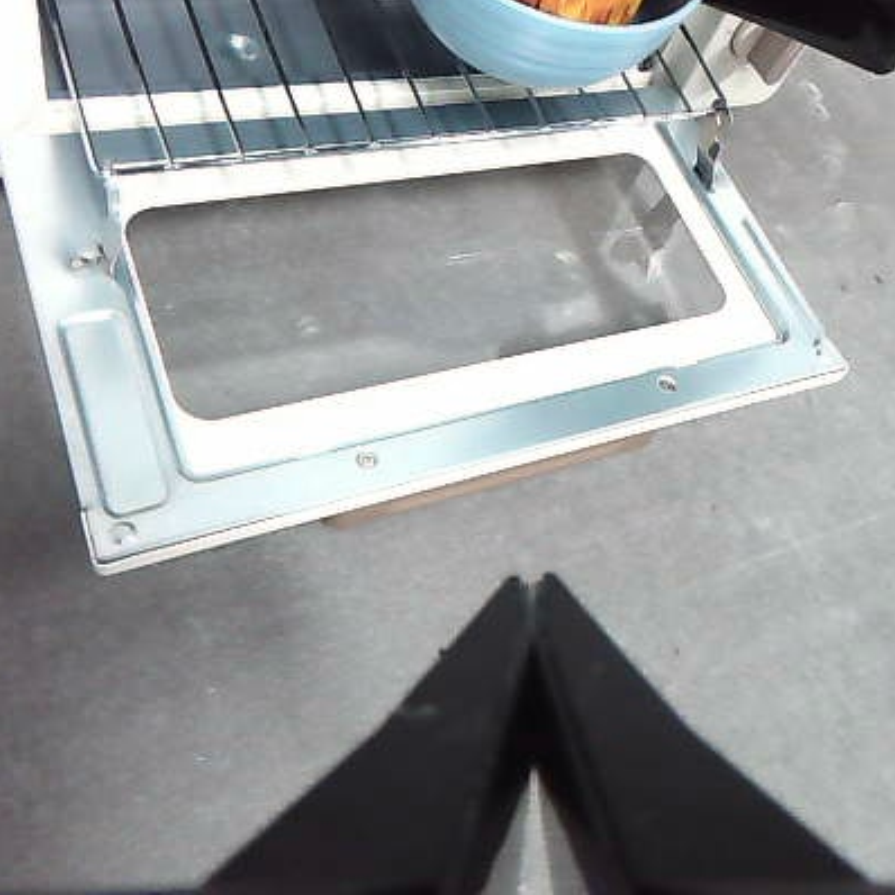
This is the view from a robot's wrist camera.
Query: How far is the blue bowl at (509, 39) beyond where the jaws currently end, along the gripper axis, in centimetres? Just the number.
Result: 25.6
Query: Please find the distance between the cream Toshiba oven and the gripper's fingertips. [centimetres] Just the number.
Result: 32.0
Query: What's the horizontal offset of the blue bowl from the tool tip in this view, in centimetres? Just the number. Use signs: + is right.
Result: -1.0
